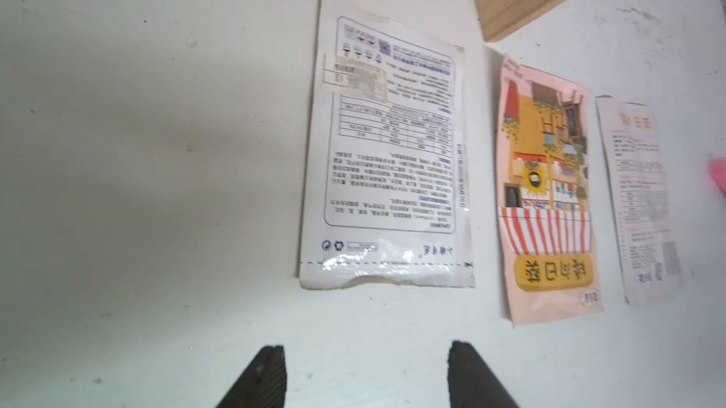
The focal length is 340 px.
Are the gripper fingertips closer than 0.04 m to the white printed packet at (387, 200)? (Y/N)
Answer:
N
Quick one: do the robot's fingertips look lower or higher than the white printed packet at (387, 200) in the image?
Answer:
lower
